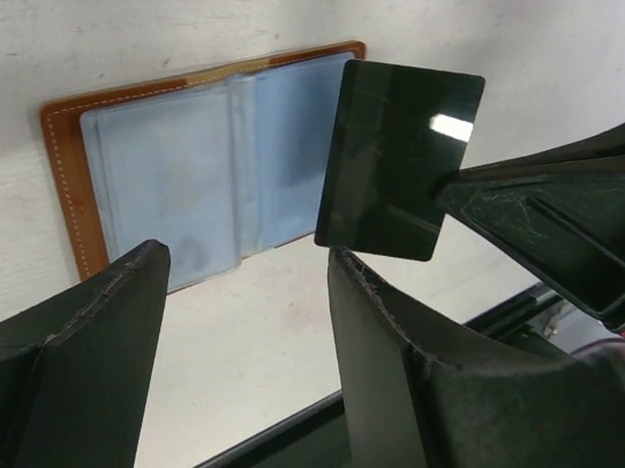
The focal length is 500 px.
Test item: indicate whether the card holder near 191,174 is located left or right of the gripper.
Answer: left
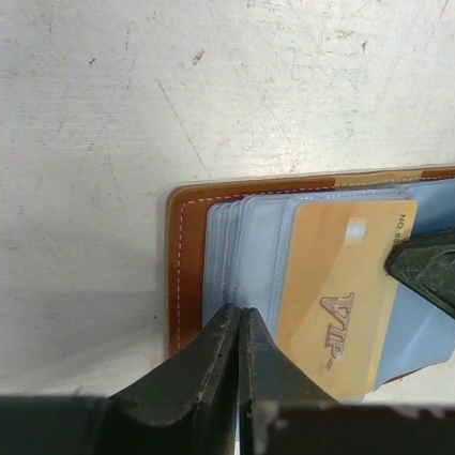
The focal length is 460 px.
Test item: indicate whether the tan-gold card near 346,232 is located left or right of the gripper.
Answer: right
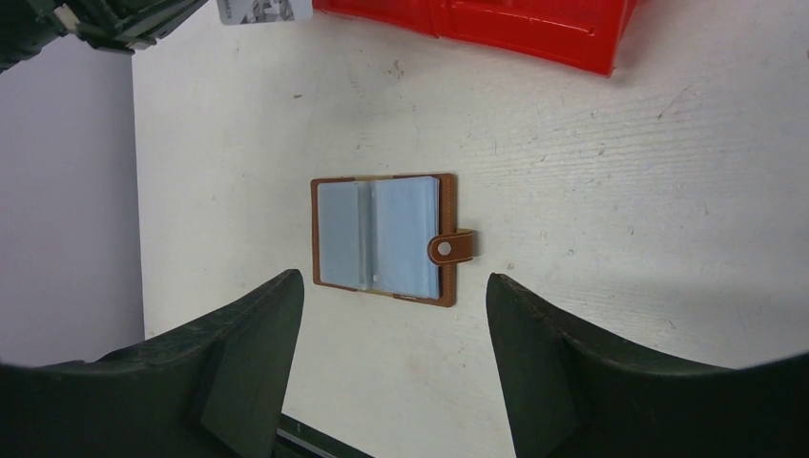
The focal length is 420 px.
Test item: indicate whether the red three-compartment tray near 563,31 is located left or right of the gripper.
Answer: right
